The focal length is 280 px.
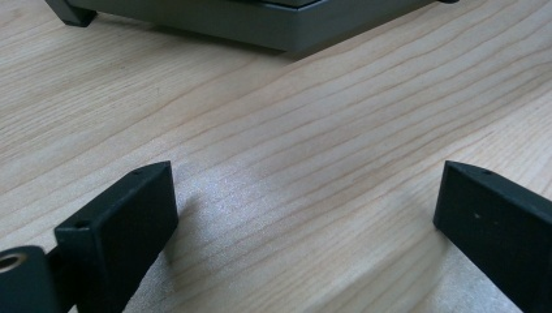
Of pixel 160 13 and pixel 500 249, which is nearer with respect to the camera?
pixel 500 249

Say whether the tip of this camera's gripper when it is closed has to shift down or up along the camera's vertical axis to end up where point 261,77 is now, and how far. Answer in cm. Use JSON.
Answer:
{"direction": "up", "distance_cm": 4.3}

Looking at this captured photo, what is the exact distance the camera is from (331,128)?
0.11 meters

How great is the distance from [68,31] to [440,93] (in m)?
0.18

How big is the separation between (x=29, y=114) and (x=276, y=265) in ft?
0.39

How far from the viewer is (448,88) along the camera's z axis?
0.404 ft

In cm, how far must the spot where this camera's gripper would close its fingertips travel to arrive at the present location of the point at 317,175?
1.1

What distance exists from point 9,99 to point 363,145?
0.489 feet

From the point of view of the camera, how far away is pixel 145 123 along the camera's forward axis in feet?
0.37

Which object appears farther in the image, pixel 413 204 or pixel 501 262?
pixel 413 204

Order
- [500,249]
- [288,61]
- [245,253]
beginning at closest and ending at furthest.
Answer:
[500,249]
[245,253]
[288,61]

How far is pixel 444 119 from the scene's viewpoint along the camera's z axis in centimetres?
11.6

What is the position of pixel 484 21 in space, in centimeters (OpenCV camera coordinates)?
(10.7, -7.0, 14.4)

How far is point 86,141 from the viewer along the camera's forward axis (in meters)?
0.11

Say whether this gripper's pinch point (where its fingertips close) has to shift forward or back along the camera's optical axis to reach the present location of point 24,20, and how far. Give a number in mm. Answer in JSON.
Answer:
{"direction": "forward", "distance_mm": 31}

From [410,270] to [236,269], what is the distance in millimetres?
55

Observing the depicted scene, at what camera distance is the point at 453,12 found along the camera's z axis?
5.81 inches

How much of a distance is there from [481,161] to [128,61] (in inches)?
6.11

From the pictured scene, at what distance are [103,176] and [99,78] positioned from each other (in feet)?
0.17

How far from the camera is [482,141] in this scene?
0.363 feet

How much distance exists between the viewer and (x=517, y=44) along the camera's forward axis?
13.6cm

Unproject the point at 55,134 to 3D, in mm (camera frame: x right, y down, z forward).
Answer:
(-88, -9, 111)

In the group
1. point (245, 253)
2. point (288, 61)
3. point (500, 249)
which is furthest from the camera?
point (288, 61)

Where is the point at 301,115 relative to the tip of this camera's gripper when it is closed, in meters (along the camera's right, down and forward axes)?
(0.001, -0.024, 0.002)

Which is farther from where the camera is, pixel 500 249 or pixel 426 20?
pixel 426 20

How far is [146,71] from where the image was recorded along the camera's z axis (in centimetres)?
12.7

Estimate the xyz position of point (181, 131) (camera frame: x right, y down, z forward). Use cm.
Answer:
(-3.8, -1.0, 11.2)
